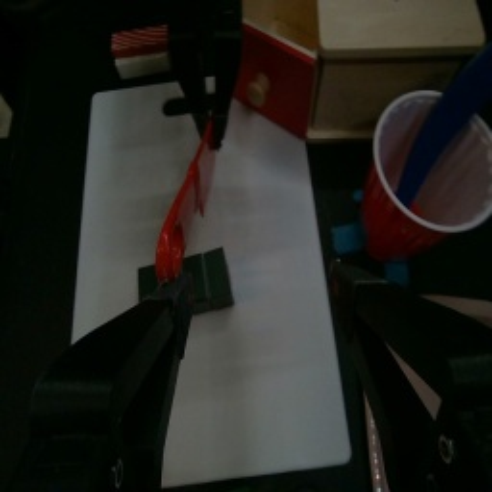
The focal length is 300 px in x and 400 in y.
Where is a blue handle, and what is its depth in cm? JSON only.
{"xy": [471, 87], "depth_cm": 22.3}
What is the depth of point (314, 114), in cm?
32.7
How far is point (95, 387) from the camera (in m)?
0.072
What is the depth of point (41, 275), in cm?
32.8
